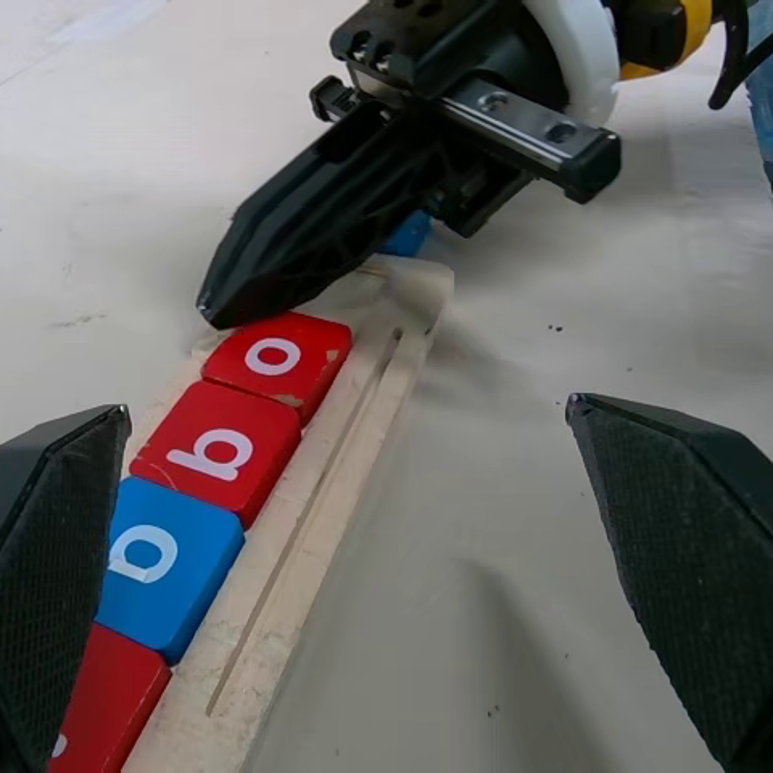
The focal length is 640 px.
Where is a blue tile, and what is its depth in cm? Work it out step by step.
Pixel: (174, 546)
Opposite edges: (119, 632), (190, 498)
Apparent span = sqrt((190 - 119)**2 + (632 - 498)**2) = 152 px
True span ~ 3.0 cm
Depth = focal length * true span / apparent span = 640 * 3.0 / 152 = 12.6 cm
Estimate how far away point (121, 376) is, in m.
0.184
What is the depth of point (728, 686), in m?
0.065
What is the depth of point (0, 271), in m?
0.230
